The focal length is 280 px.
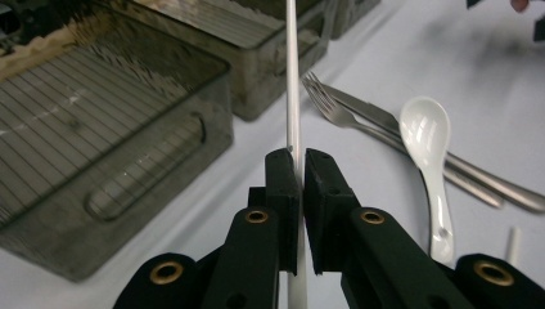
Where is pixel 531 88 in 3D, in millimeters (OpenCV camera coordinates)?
(286, -73, 306)

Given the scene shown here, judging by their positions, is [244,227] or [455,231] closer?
[244,227]

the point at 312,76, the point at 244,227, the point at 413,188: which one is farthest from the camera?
the point at 312,76

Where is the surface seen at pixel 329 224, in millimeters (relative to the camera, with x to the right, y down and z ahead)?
(16, 19, 77)

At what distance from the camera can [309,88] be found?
0.956ft

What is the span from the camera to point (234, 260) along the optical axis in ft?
0.183

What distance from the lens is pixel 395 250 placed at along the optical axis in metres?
0.058

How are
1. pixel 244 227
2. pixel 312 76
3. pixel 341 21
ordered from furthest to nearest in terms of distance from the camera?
pixel 341 21
pixel 312 76
pixel 244 227

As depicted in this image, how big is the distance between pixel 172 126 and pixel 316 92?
6.60 inches

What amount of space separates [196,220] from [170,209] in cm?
2.2

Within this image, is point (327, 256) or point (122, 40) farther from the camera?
point (122, 40)

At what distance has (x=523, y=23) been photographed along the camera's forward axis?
39.0cm

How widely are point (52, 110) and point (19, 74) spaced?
0.248 ft

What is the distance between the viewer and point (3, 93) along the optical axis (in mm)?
274

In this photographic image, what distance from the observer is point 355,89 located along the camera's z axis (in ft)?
0.974

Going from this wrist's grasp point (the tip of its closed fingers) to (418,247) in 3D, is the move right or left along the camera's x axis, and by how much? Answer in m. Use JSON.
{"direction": "right", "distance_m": 0.021}

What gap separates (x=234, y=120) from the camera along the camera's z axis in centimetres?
26.4

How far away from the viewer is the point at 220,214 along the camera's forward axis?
206mm

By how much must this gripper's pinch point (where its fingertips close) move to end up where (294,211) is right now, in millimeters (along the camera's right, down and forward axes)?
(-3, 8, -37)

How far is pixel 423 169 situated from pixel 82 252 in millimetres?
237

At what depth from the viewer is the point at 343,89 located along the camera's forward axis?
296 mm

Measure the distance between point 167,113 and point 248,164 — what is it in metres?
0.090

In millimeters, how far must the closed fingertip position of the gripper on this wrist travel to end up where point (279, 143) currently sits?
137

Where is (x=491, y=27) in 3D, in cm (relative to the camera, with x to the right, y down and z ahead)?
(30.1, -17.5, 38.1)

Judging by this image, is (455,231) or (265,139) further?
(265,139)

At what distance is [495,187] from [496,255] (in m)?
0.057

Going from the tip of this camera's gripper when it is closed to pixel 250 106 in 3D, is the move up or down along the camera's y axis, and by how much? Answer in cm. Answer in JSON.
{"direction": "up", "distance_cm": 5.0}
